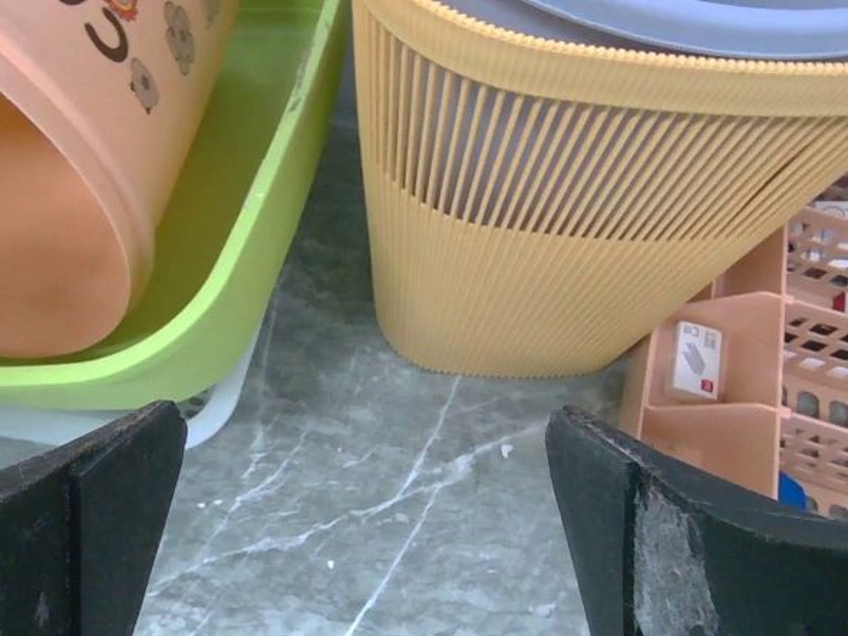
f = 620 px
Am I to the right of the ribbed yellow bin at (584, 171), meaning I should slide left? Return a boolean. False
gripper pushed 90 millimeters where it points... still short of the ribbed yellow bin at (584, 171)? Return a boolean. True
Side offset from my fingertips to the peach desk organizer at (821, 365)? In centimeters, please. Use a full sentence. The left-right offset of the peach desk organizer at (821, 365) with respect to the end effector is 31.7 centimeters right.
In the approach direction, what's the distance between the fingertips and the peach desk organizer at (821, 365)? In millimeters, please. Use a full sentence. The fingertips would draw even with the peach desk organizer at (821, 365) after a forward move of 193 millimeters.
